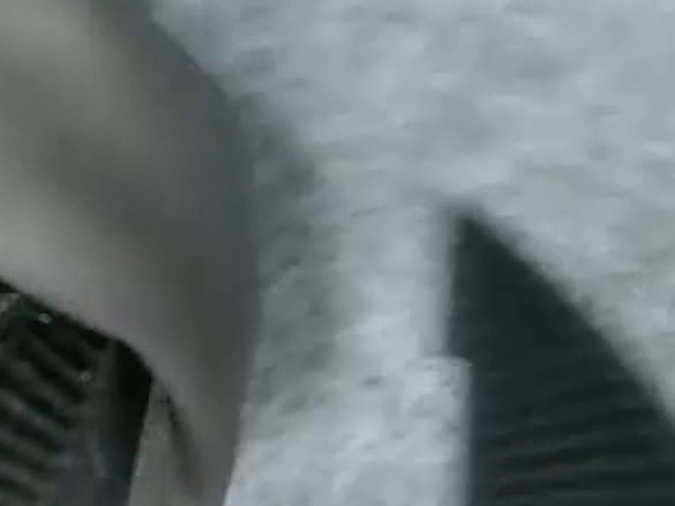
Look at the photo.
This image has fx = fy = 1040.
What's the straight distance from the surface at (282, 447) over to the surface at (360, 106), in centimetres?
5.3
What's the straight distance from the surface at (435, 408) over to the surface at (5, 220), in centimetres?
7.0
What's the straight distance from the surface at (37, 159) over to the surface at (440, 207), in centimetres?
5.6
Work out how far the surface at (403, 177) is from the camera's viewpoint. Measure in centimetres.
14.2
